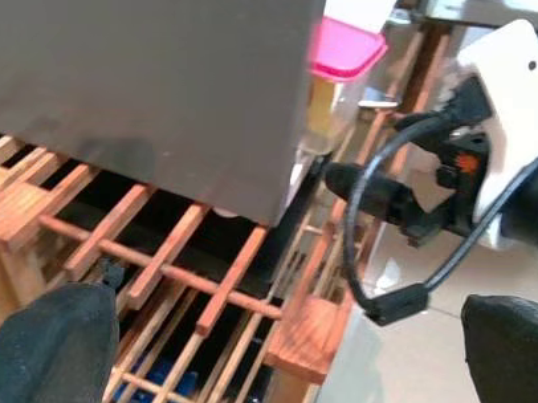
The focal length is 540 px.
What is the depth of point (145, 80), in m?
0.341
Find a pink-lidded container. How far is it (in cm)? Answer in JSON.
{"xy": [347, 51], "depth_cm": 33.6}
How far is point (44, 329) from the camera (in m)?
0.073
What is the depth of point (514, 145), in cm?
25.9
